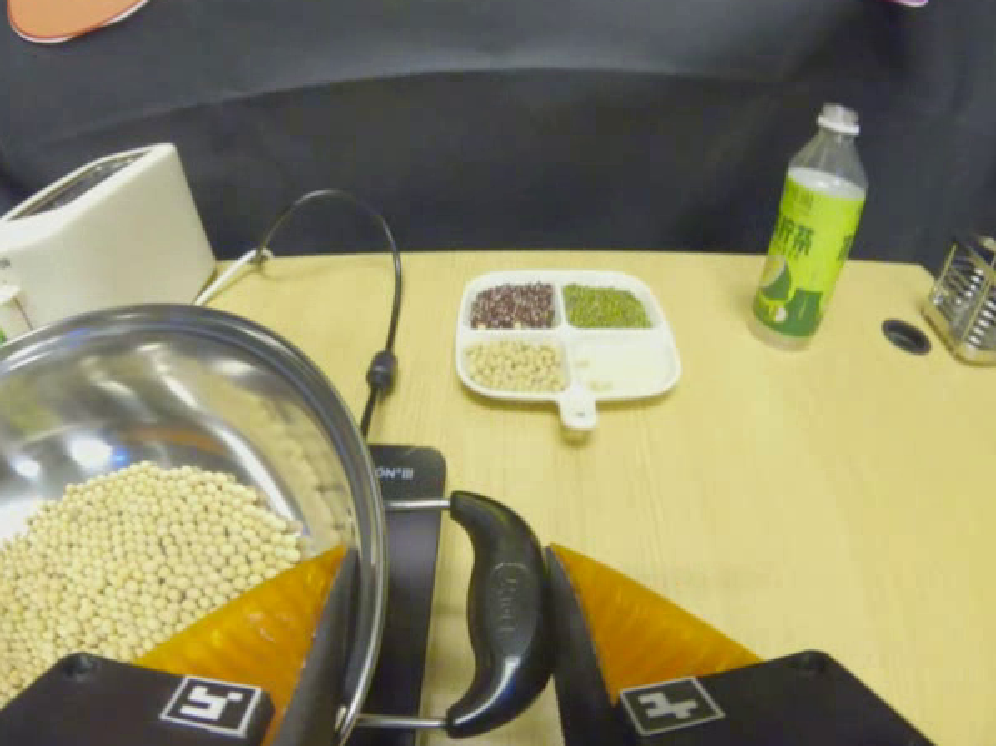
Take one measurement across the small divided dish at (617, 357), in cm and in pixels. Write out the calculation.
Physical span ~ 16.3 cm
Edge pixels: (455, 350), (677, 350)
Span in the image = 677 - 455 = 222 px
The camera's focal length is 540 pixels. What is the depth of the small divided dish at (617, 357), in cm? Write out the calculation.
Depth = focal length * physical span / span in the image = 540 * 16.3 / 222 = 39.6 cm
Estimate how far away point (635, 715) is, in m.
0.061
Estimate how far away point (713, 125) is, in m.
0.507
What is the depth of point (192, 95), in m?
0.500
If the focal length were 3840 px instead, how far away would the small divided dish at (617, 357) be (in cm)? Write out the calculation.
Depth = focal length * physical span / span in the image = 3840 * 16.3 / 222 = 281.9 cm
